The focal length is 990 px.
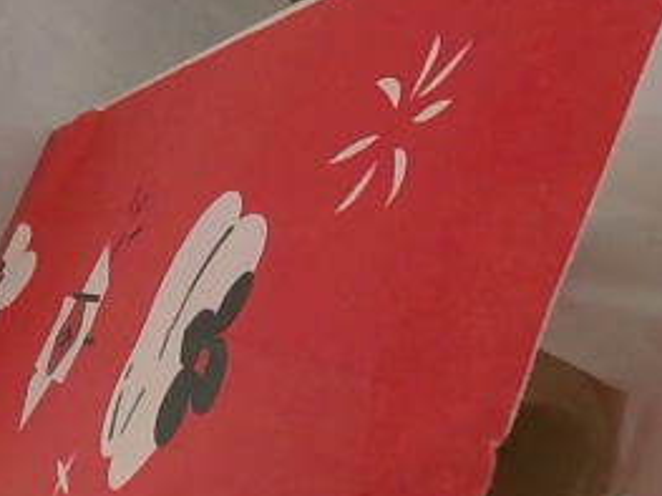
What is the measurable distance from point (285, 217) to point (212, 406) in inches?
0.94

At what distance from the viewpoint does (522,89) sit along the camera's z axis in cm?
8.7

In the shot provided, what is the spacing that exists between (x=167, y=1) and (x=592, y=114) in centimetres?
27.5

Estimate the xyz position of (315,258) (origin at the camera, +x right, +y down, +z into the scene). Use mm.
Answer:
(-2, 1, 106)

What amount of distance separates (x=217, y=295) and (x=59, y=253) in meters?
0.107

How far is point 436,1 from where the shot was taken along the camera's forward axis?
0.359 ft

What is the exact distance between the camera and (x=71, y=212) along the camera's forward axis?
231 mm

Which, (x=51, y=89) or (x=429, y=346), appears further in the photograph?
(x=51, y=89)

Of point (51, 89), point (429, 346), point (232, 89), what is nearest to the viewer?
point (429, 346)

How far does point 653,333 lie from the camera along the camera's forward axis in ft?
0.849

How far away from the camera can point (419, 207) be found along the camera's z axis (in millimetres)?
92

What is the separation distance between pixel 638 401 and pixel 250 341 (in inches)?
7.67

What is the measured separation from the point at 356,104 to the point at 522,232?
43mm

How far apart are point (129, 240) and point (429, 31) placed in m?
0.086

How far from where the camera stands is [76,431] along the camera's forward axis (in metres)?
0.151

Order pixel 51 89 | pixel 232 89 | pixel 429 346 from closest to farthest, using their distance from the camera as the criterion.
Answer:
1. pixel 429 346
2. pixel 232 89
3. pixel 51 89

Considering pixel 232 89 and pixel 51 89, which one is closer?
pixel 232 89

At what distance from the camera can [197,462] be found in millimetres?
108

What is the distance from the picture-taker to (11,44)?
12.12 inches

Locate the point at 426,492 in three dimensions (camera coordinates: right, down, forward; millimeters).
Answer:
(7, 18, 72)

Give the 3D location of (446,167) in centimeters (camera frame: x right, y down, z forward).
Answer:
(1.0, -0.7, 9.1)

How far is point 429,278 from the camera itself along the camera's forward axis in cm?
8.5
